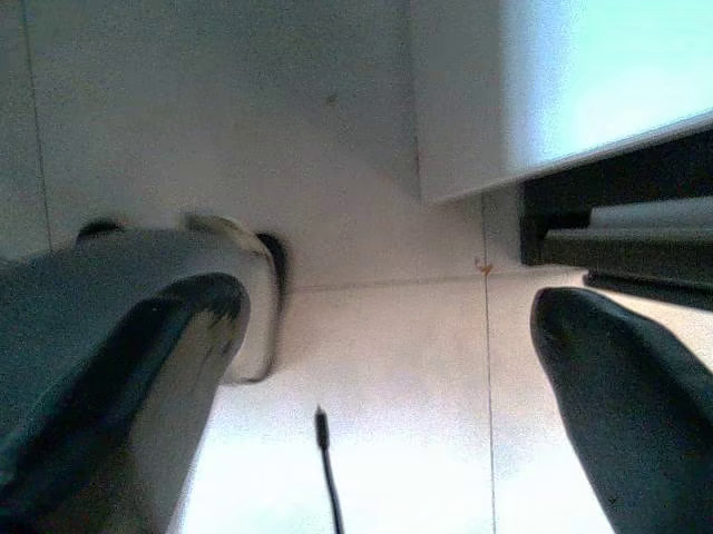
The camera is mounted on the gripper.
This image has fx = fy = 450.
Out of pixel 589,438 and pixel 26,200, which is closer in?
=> pixel 589,438
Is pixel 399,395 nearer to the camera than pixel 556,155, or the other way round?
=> pixel 556,155
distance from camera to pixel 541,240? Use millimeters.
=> 586 mm
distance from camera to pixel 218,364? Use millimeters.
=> 90 mm
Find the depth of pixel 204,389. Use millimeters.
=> 83 mm
